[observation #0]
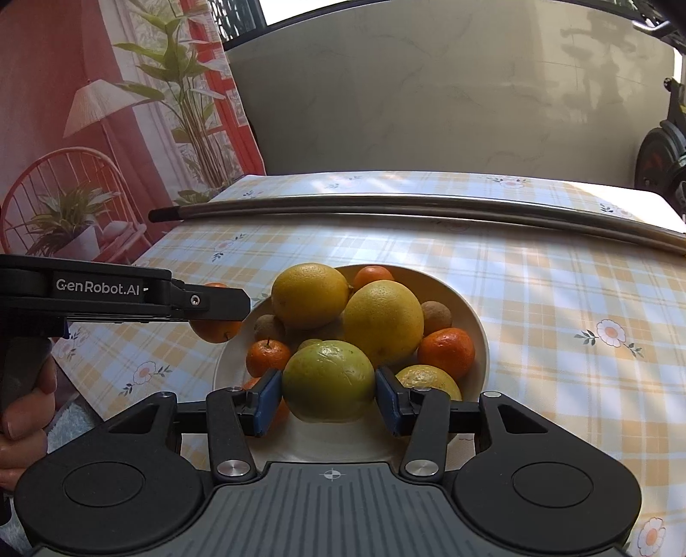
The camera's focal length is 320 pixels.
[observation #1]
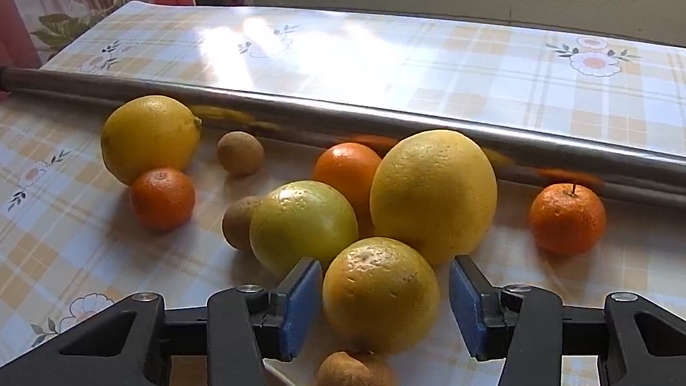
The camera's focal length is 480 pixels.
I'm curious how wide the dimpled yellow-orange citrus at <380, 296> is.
approx. 1.8 inches

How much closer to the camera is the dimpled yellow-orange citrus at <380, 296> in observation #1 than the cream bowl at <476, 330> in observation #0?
1.5 inches

